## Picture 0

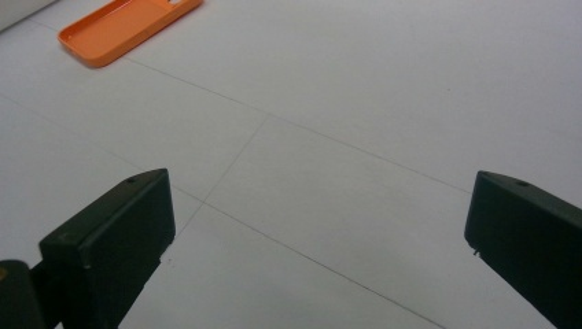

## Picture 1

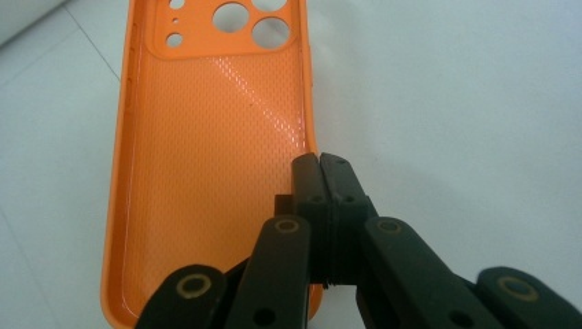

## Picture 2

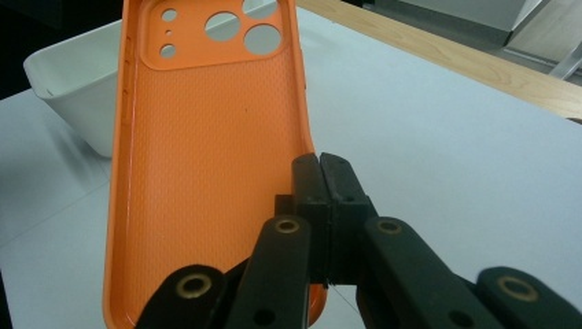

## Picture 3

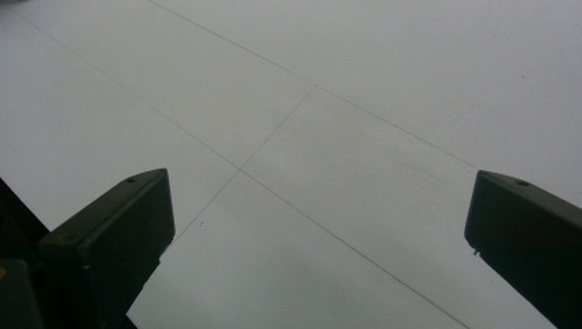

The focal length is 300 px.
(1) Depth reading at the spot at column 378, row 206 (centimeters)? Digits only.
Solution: 19.0
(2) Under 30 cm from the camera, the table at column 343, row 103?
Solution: Yep.
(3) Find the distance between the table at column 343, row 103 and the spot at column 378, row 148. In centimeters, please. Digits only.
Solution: 4.6
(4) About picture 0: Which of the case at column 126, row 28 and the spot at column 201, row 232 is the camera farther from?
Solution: case at column 126, row 28
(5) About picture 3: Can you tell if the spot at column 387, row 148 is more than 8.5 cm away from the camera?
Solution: Yep.
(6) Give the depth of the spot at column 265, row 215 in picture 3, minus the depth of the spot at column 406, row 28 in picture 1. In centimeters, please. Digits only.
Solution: 3.7
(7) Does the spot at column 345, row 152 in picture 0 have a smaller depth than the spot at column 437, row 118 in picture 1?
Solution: Nope.
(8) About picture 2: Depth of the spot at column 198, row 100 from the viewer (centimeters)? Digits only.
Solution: 11.9
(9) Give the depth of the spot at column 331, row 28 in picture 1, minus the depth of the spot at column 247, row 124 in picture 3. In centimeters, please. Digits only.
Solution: -6.6
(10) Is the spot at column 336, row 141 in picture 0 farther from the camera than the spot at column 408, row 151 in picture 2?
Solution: Nope.
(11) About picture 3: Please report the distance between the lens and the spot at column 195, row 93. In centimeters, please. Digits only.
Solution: 24.5
